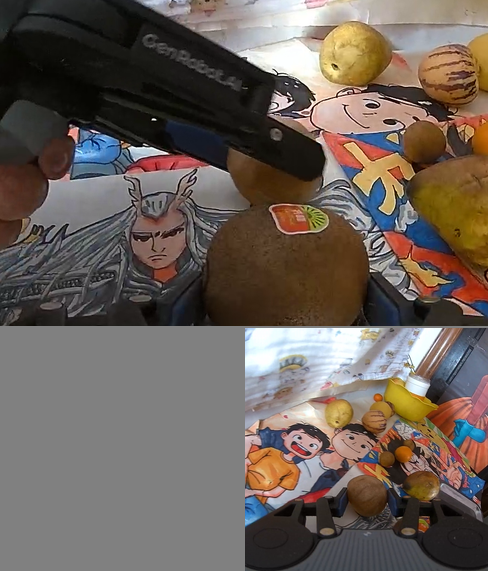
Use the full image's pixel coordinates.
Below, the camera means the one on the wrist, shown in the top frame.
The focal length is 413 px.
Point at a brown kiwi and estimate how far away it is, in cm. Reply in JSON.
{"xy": [287, 277], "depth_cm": 11.8}
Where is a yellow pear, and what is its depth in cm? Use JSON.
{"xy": [355, 54], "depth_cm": 31.4}
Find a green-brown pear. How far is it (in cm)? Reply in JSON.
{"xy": [485, 211], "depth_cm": 16.2}
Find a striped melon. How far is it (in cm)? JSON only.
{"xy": [449, 74], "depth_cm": 29.2}
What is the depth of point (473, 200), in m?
0.166
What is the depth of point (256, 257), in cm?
12.2
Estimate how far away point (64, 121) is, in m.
0.139
